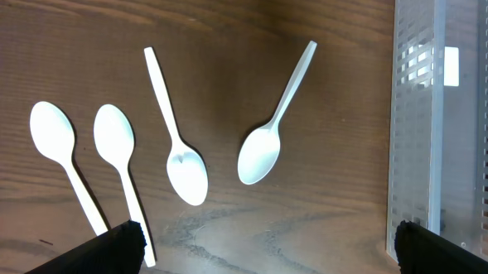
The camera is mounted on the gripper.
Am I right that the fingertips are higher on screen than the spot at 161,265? yes
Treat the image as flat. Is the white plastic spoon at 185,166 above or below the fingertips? above
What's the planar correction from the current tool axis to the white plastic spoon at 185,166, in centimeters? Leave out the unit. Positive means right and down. (-8.4, 7.3)
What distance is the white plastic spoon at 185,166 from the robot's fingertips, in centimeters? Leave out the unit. 19.9
